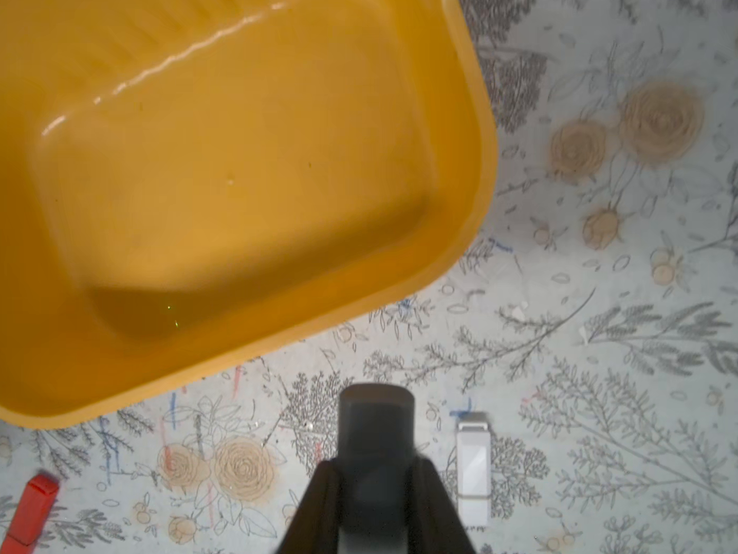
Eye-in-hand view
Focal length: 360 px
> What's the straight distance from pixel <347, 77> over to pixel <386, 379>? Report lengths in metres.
0.153 m.
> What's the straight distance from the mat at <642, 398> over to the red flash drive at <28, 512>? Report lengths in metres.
0.370 m.
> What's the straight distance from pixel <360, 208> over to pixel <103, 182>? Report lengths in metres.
0.149 m.
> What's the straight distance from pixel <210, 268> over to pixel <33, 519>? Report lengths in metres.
0.191 m.
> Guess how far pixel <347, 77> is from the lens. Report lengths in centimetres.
18.5 cm.
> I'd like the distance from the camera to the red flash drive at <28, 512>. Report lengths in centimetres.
22.7 cm.
